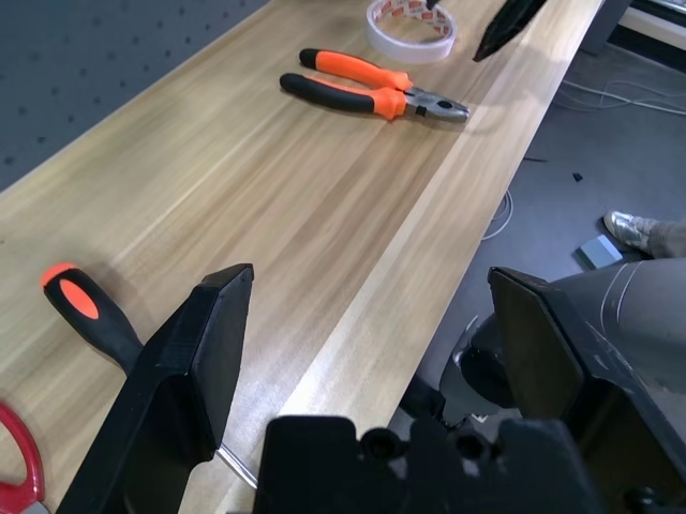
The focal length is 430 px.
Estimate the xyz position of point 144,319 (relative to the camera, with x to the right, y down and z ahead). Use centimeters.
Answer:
(-11.3, 3.7, 24.1)

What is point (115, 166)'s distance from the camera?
11.59 inches

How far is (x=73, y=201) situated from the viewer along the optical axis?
277 mm

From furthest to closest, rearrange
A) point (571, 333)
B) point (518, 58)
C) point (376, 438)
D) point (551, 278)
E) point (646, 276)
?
point (551, 278) > point (518, 58) > point (646, 276) > point (571, 333) > point (376, 438)

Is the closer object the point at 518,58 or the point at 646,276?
the point at 646,276

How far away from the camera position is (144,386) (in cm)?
7.6

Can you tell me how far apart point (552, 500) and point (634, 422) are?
0.094 feet

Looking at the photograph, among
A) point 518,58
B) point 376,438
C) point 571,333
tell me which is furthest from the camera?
point 518,58

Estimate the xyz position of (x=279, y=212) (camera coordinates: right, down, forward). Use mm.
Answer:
(-42, -30, 287)

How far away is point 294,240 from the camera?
0.277 metres

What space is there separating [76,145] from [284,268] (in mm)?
180

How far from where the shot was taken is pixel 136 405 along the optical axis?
7.3 cm

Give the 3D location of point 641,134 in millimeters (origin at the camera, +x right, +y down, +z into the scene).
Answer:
(917, -371, 1274)

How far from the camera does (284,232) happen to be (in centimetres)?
27.9

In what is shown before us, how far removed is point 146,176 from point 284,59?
0.165 meters

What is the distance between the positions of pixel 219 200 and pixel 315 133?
0.095 metres

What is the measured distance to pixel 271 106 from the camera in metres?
0.338

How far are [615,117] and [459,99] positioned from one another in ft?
4.061

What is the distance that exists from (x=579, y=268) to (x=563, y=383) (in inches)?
41.77

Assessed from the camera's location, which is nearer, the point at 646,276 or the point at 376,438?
the point at 376,438

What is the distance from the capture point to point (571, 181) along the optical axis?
114.7 centimetres

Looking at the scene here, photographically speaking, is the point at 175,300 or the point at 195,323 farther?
the point at 175,300

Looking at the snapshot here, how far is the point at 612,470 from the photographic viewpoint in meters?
0.072
